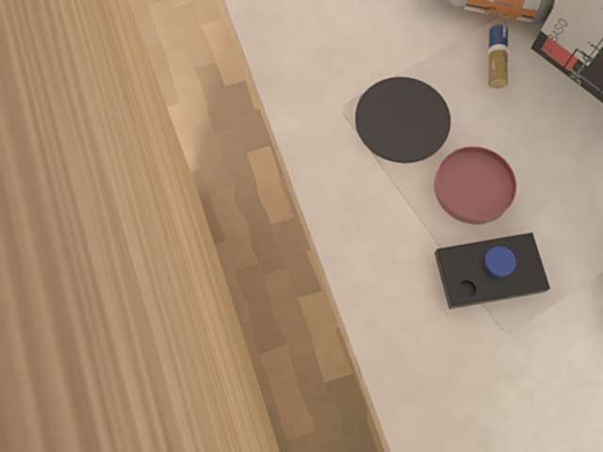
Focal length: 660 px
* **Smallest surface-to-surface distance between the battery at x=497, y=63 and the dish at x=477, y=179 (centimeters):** 8.3
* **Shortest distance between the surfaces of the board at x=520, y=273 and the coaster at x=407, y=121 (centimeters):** 10.2
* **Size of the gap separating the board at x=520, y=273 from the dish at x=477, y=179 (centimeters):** 2.1
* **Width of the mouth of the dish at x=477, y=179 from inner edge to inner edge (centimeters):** 8.1
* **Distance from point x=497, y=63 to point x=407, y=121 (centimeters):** 11.9
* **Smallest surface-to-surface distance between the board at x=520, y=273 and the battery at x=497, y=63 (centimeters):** 17.4
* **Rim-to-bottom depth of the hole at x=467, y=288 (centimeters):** 0.7
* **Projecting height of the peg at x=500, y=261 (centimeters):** 0.7
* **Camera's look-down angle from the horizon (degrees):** 70
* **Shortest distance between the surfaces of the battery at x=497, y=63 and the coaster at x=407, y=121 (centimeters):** 5.2
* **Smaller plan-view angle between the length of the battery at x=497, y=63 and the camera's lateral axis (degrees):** 84
